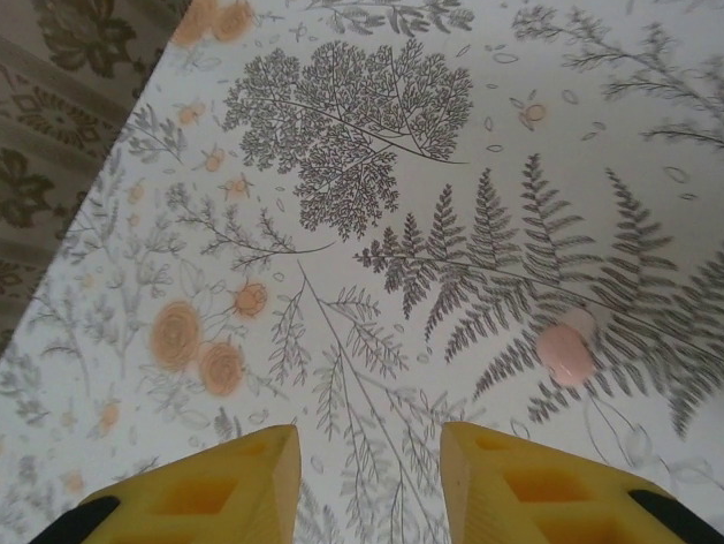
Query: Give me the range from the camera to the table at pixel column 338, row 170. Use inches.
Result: 9 in
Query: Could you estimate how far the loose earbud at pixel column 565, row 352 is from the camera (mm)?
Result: 166 mm
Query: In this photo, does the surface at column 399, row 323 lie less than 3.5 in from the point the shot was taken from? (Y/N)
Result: N
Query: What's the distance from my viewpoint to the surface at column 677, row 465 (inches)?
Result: 6 in
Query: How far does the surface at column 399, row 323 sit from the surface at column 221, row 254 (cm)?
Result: 12 cm
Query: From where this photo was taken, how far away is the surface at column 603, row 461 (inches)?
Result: 6 in
